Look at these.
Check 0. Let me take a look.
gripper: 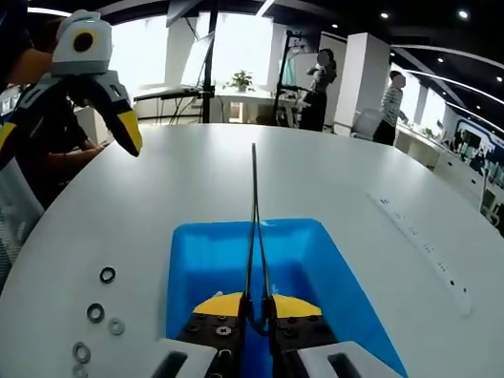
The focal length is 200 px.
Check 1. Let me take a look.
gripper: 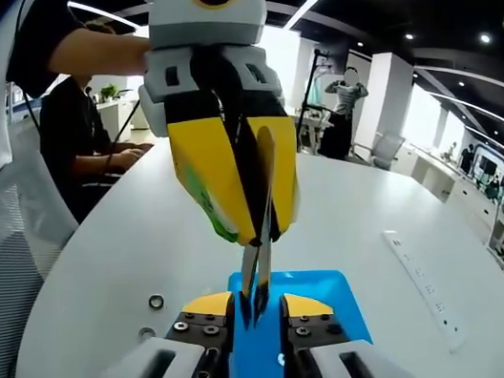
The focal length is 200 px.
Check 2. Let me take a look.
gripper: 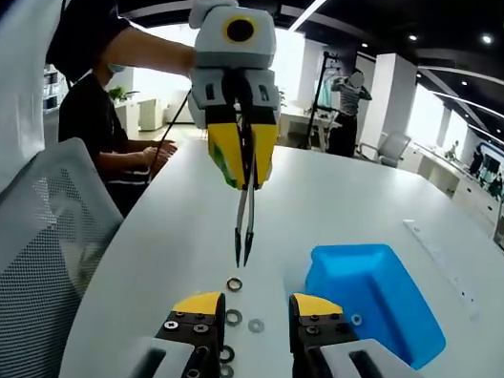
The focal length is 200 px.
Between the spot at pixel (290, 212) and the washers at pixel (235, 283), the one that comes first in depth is the washers at pixel (235, 283).
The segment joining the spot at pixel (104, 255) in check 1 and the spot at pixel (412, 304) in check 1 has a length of 45.5 cm.
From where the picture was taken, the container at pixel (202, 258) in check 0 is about 15.9 cm away.
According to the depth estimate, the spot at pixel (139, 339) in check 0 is 10.3 cm from the camera.
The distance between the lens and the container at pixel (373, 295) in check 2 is 20.1 cm.
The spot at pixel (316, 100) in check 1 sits 166.4 cm from the camera.
